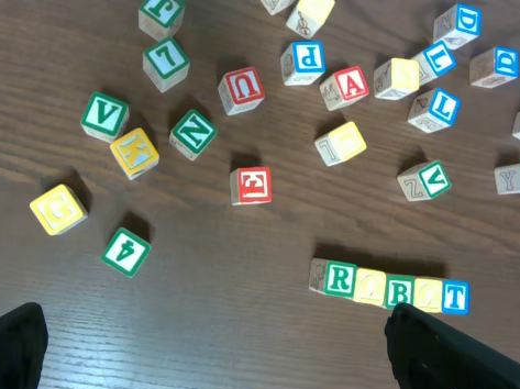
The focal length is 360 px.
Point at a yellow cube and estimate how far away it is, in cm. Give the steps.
Position in the image: (58, 209)
Endpoints: (40, 222), (76, 198)
Size in the image = √((76 − 40)² + (222 − 198)²) = 43 px
True size ≈ 3.3 cm
Distance = focal length × true size / size in the image = 360 × 3.3 / 43 = 27.6 cm
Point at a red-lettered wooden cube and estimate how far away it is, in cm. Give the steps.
Position in the image: (241, 91)
Endpoints: (220, 96), (262, 85)
Size in the image = √((262 − 220)² + (96 − 85)²) = 43 px
True size ≈ 4.0 cm
Distance = focal length × true size / size in the image = 360 × 4.0 / 43 = 33.5 cm
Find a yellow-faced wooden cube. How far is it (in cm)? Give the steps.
Position in the image: (371, 280)
Endpoints: (368, 304), (372, 270)
Size in the image = √((372 − 368)² + (304 − 270)²) = 34 px
True size ≈ 3.1 cm
Distance = focal length × true size / size in the image = 360 × 3.1 / 34 = 32.8 cm
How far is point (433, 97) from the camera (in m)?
0.352
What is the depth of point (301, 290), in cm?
34.1
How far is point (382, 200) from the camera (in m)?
0.366
